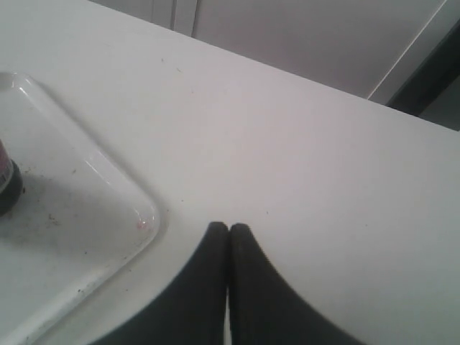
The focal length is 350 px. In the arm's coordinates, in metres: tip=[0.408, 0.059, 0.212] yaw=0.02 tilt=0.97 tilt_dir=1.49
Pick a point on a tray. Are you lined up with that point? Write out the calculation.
Tray: pixel (82, 218)
Going straight down, the gripper lands at: (183, 342)
Gap right in the image: about -0.100 m
Gap up in the image: about 0.098 m
Image right, in the arm's axes = (cos(yaw), sin(yaw)) = (cos(0.02), sin(0.02)) = (1.000, 0.020)
Image up, in the arm's axes = (-sin(yaw), cos(yaw)) = (-0.020, 1.000)
Move = gap right * image right + gap up * image up = -0.100 * (1.000, 0.020) + 0.098 * (-0.020, 1.000) = (-0.102, 0.096) m
Goal = tip + move = (0.408, 0.059) + (-0.102, 0.096) = (0.306, 0.155) m
Distance to move = sqrt((-0.102)^2 + 0.096^2) = 0.140 m
Lined up (within 0.02 m)? 0.140 >= 0.02, so no
